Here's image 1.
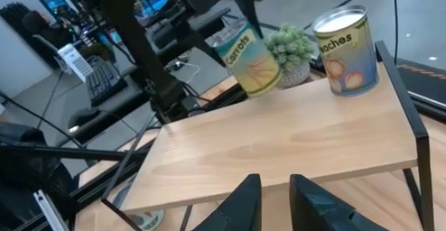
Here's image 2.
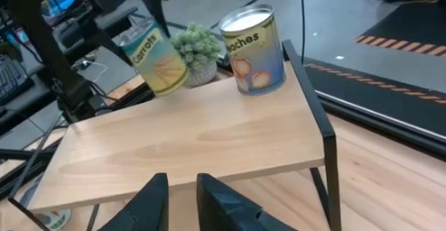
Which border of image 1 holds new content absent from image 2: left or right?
Left
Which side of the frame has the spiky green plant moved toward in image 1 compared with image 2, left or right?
Right
